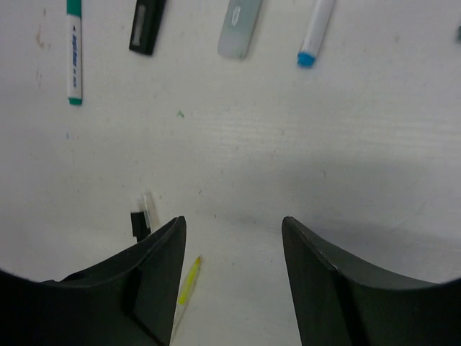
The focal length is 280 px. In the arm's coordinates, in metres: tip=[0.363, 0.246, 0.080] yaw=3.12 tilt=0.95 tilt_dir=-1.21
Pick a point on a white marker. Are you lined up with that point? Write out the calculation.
White marker: pixel (307, 53)
Where the gripper would land if lowered vertically: (277, 200)
Gap right in the image ≈ 0.025 m
Gap up in the image ≈ 0.100 m
Image right, in the arm's axes = (cos(yaw), sin(yaw)) = (cos(3.12), sin(3.12)) = (-1.000, 0.022)
Image up, in the arm's axes = (-sin(yaw), cos(yaw)) = (-0.022, -1.000)
Move = gap right × image right + gap up × image up = 0.025 × (-1.000, 0.022) + 0.100 × (-0.022, -1.000) = (-0.027, -0.099) m
New position = tip + move = (0.363, 0.246) + (-0.027, -0.099) = (0.336, 0.147) m
Length of the move = √((-0.027)² + (-0.099)²) = 0.103 m
Lined up (within 0.02 m)? 0.103 ≥ 0.02, so no
